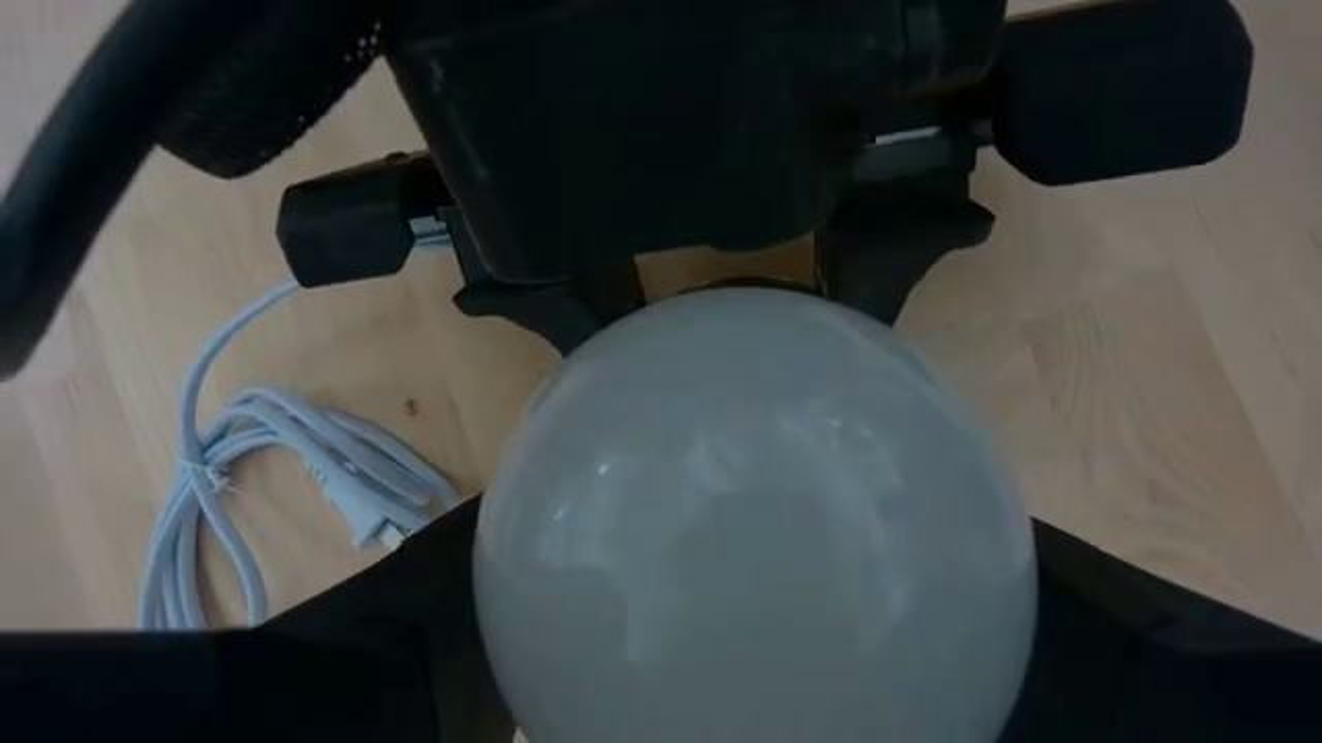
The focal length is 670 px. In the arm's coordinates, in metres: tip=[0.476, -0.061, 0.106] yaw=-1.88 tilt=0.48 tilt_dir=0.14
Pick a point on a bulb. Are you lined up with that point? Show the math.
Bulb: at (754, 578)
Where the gripper would land: (728, 494)
Offset right in the picture ~ 0.009 m
Offset up in the picture ~ -0.003 m
Picture right, in the arm's axes = (cos(yaw), sin(yaw)) = (cos(-1.88), sin(-1.88)) = (-0.304, -0.953)
Picture up, in the arm's axes = (-sin(yaw), cos(yaw)) = (0.953, -0.304)
Move = offset right * picture right + offset up * picture up = 0.009 * (-0.304, -0.953) + (-0.003) * (0.953, -0.304) = (-0.006, -0.008) m
New position = tip + move = (0.476, -0.061) + (-0.006, -0.008) = (0.470, -0.069) m
Length of the move = sqrt((-0.006)**2 + (-0.008)**2) = 0.010 m
Lined up (within 0.02 m)? 0.010 < 0.02, so yes
